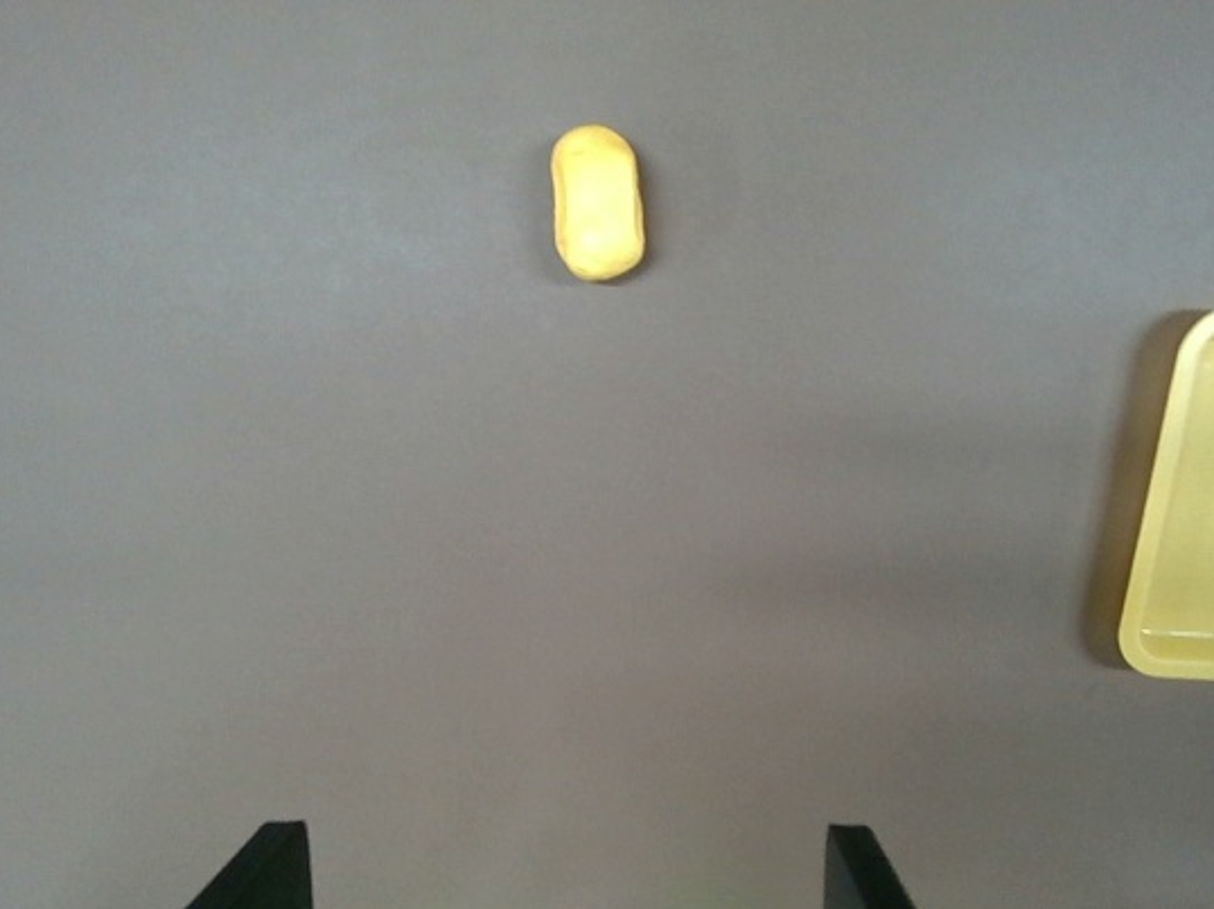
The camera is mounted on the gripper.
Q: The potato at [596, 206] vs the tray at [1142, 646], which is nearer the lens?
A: the potato
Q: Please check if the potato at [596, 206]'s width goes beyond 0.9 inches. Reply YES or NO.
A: YES
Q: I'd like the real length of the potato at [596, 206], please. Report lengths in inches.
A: 3.6 inches
